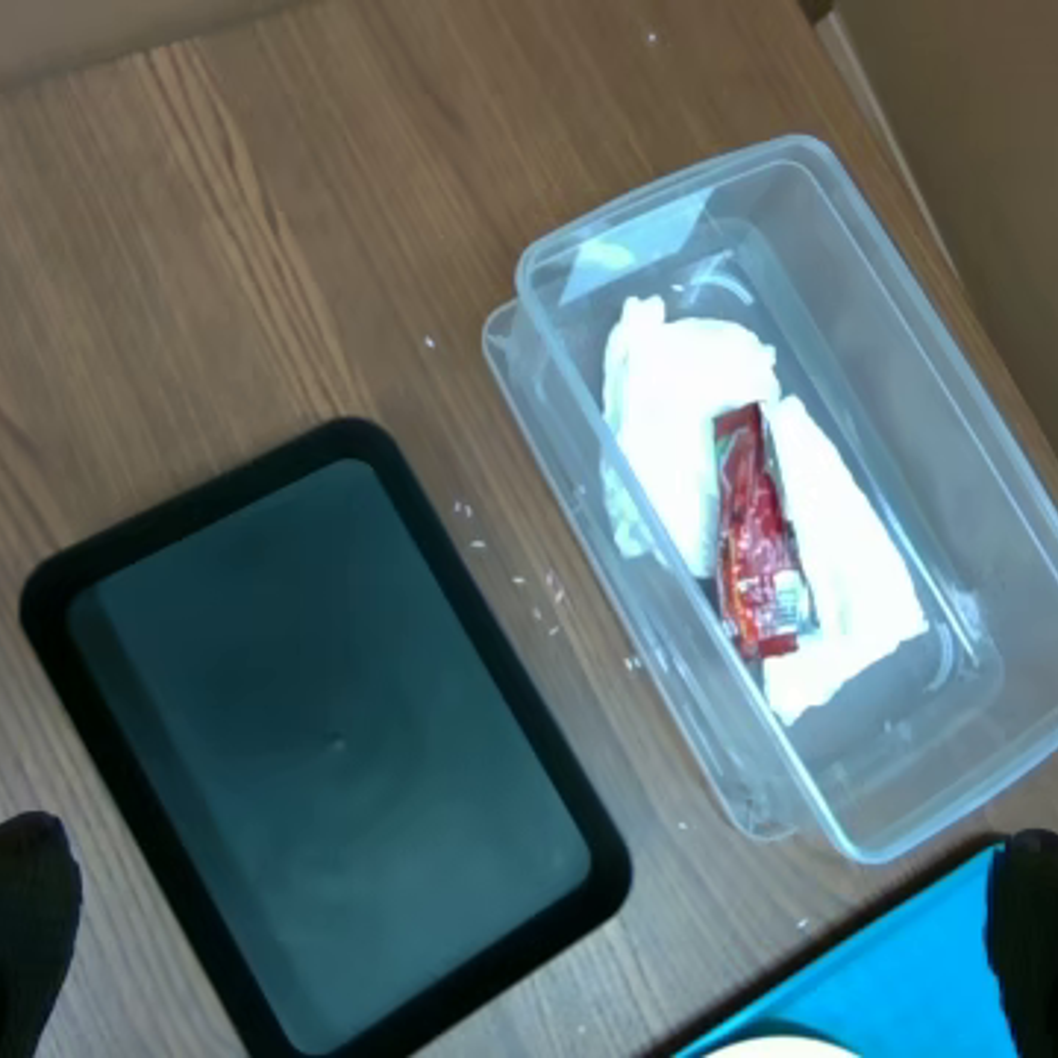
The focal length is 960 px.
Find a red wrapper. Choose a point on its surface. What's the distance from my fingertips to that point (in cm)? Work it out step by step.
Where the fingertips would meet: pixel (528, 870), depth ≈ 9.5 cm
Red wrapper: pixel (765, 606), depth ≈ 49.8 cm
Forward = object depth - fingertip depth = 49.8 - 9.5 = 40.3 cm
Right of the fingertips ≈ 12.0 cm
Down from the fingertips ≈ 0.5 cm
Straight-line distance = √(forward² + right² + down²) = √(40.3² + 12.0² + 0.5²) = 42.1 cm
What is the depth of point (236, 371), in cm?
49.5
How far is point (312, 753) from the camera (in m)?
0.462
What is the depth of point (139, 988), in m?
0.427
